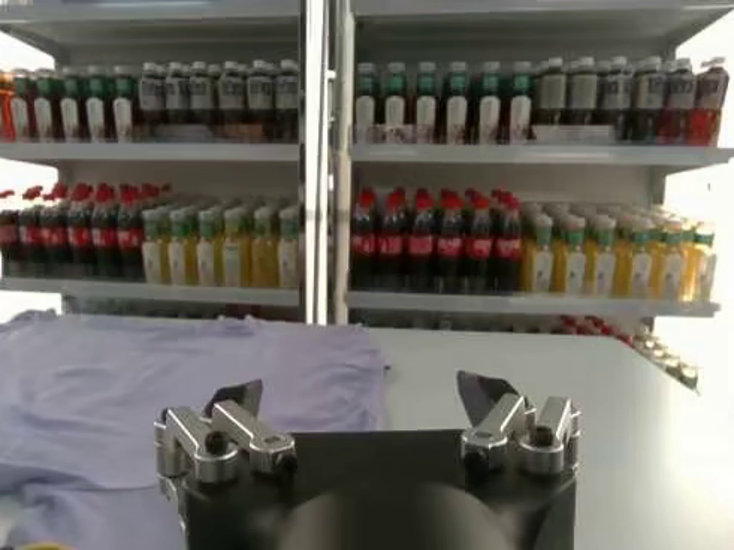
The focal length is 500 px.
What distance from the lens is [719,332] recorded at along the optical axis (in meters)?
1.168

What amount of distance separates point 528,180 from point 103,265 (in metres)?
0.796

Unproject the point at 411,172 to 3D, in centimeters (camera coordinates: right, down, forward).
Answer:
(8.5, -19.5, 95.5)

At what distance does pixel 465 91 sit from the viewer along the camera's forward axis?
2.654 feet

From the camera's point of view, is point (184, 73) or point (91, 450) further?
point (184, 73)

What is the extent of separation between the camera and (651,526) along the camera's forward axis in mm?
306

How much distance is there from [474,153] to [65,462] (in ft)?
2.203

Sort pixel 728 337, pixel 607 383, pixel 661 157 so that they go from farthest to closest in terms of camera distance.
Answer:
pixel 728 337, pixel 661 157, pixel 607 383

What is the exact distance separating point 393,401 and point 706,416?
26.3cm

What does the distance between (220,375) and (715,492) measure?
1.285ft

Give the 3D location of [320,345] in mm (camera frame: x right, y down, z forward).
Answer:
(-49, 74, 518)

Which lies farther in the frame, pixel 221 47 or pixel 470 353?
pixel 221 47

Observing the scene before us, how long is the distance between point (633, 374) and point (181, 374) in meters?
0.431

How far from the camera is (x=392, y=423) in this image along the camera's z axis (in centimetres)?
39.4

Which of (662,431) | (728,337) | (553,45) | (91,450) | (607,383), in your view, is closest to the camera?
(91,450)

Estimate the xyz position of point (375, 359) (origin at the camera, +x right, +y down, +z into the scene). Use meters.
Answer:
(0.008, 0.084, 0.492)

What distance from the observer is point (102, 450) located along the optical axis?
13.58 inches

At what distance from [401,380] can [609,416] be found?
177mm

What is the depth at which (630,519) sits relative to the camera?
1.017ft

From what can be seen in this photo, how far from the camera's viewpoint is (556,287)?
83.5cm

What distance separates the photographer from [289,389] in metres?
0.437

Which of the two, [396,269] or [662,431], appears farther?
[396,269]

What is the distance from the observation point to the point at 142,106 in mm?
836
